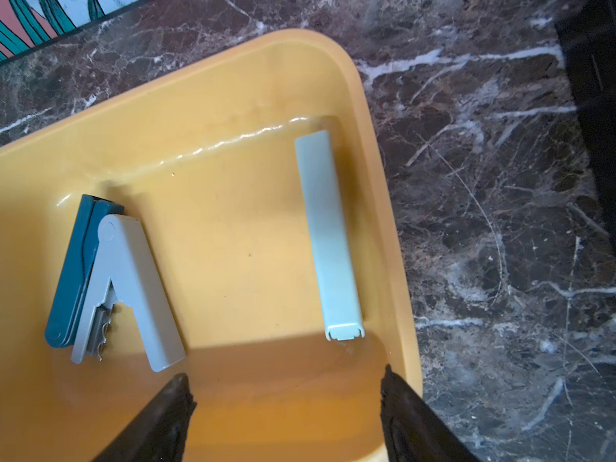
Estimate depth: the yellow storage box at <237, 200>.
I'd say 0.23 m.
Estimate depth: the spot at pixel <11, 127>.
I'd say 0.30 m.
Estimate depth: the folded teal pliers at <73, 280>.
I'd say 0.23 m.
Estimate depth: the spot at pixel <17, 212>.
I'd say 0.23 m.
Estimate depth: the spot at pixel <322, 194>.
I'd say 0.19 m.
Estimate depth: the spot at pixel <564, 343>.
I'd say 0.19 m.
